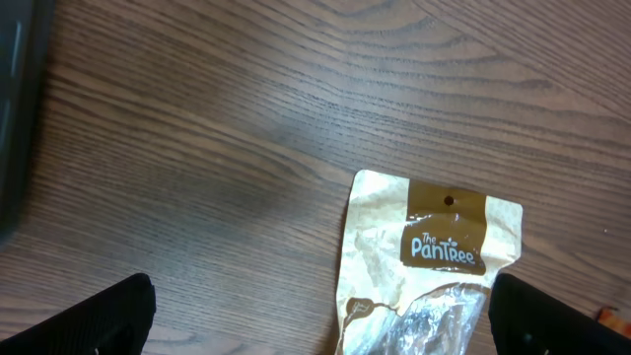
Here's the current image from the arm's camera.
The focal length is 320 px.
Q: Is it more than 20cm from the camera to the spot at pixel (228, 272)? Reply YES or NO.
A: YES
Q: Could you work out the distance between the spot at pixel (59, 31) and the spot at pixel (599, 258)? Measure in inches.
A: about 18.5in
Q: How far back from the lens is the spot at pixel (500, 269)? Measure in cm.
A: about 28.6cm
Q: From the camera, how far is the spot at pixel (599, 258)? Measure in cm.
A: about 30.4cm
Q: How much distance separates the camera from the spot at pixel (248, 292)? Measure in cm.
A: about 24.9cm
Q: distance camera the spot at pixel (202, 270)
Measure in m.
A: about 0.239m
